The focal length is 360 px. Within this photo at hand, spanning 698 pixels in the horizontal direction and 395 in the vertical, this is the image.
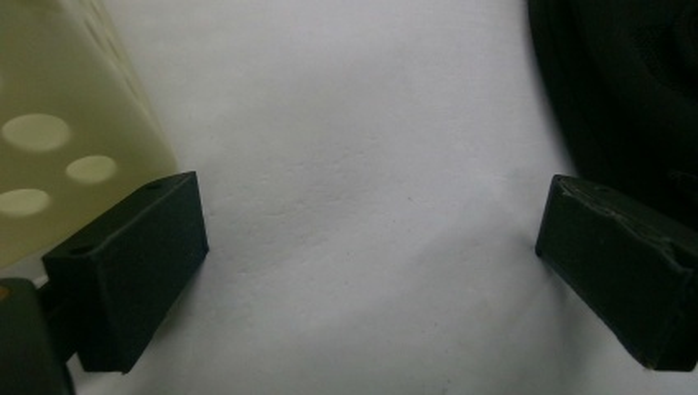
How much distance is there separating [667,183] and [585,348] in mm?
47

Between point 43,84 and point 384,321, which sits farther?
point 384,321

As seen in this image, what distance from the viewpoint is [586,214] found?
6.9 cm

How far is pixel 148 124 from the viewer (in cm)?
8.9

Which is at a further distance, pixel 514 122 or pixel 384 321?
pixel 514 122

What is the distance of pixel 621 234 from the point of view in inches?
2.41

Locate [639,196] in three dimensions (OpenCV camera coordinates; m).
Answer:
(0.076, 0.000, 0.093)

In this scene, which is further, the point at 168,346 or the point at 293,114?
the point at 293,114

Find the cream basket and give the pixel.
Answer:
(58, 139)

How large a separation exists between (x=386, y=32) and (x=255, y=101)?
0.181 feet

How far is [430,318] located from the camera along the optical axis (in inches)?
3.58

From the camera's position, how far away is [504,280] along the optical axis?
0.313 ft

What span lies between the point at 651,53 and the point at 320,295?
0.128 meters

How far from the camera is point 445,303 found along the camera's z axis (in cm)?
9.3

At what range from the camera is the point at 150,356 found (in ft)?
0.282

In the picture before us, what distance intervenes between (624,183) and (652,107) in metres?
0.031

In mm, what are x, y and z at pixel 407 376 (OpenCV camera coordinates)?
(14, 43, 85)

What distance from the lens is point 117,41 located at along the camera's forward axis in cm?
12.1

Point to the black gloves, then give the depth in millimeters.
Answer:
(626, 99), 112 millimeters
